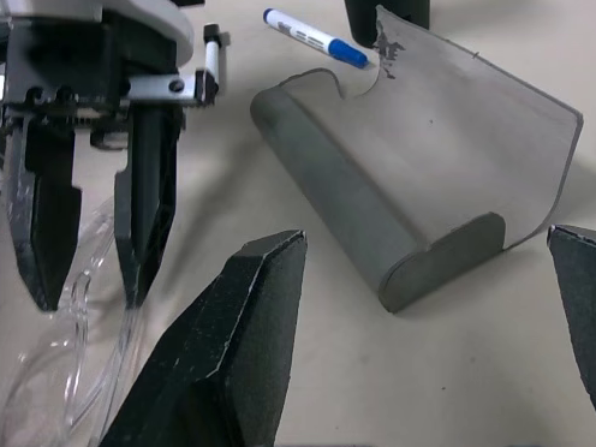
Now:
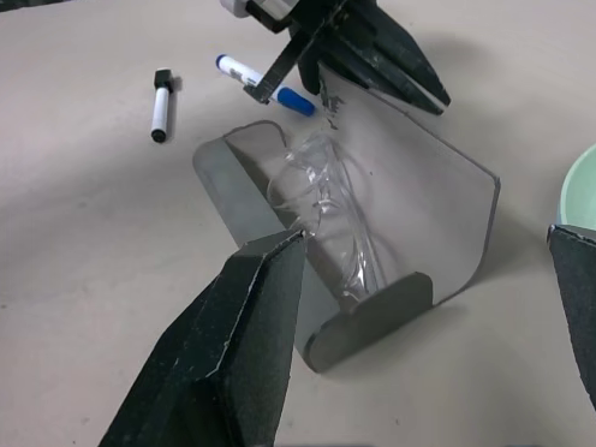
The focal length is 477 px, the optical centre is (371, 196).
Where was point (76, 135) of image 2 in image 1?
hidden
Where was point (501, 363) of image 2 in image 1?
hidden
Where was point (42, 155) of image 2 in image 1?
hidden
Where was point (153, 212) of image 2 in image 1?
[212, 160]
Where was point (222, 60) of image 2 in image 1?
[270, 14]
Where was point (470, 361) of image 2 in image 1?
[545, 303]
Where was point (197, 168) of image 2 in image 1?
[255, 117]
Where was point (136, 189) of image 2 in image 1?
[193, 138]
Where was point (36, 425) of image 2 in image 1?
[119, 355]
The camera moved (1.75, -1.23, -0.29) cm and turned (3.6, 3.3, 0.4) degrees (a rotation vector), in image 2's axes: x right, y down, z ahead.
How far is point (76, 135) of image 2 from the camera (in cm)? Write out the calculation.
Same point in image 1: hidden, so can't triangulate
Depth by eye ~ 34.8 cm
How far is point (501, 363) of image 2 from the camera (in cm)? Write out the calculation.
Same point in image 1: hidden, so can't triangulate
Depth by eye ~ 18.0 cm
